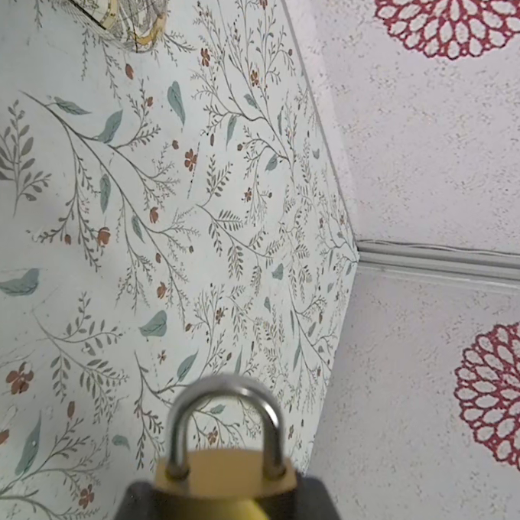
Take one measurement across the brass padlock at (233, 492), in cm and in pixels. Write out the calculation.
Physical span ≈ 2.2 cm
Endpoints: (158, 492), (291, 492)
Apparent span = 291 - 158 = 133 px
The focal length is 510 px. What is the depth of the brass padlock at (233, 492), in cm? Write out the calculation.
Distance from the camera = focal length · physical span / apparent span = 510 · 2.2 / 133 = 8.4 cm
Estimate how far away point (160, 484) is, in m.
0.087
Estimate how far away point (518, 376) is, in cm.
73.7
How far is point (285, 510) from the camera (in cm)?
8.2
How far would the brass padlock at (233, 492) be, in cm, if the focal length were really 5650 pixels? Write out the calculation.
Distance from the camera = focal length · physical span / apparent span = 5650 · 2.2 / 133 = 93.5 cm
